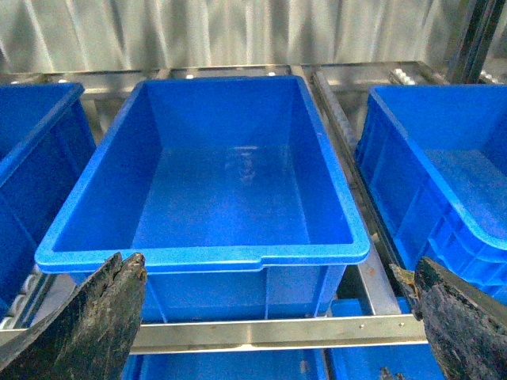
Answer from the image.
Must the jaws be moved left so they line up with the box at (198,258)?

yes

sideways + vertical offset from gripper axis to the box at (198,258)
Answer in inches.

2.5 inches to the left, 5.6 inches down

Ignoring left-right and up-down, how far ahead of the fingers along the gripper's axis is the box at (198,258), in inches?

roughly 6.4 inches

